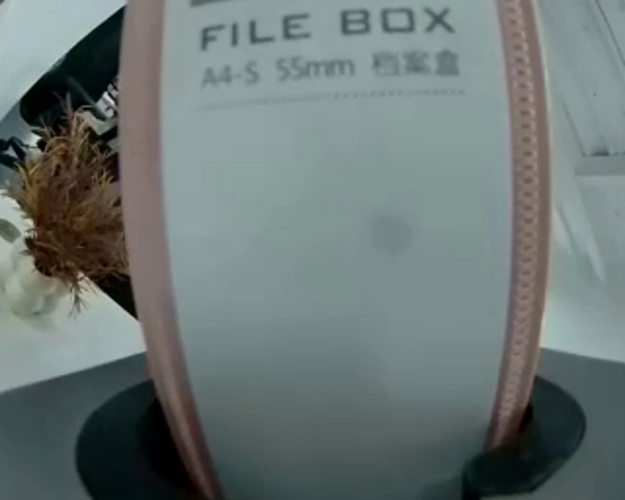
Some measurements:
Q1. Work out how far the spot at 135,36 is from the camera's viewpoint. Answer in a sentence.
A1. The range from the camera to the spot at 135,36 is 2.2 inches.

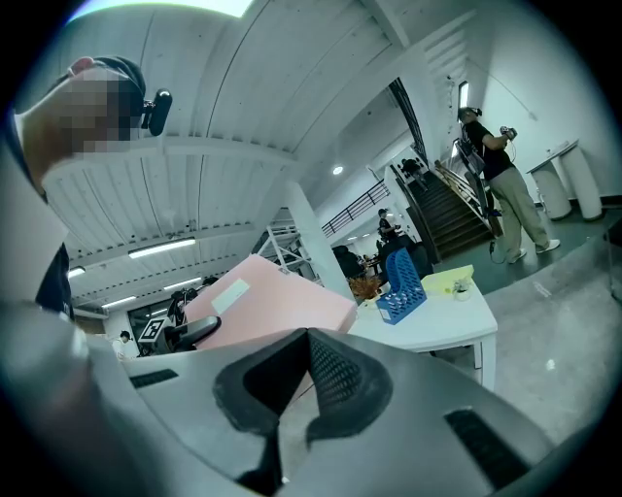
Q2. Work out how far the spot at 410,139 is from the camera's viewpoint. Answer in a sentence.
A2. The range from the camera to the spot at 410,139 is 170.7 inches.

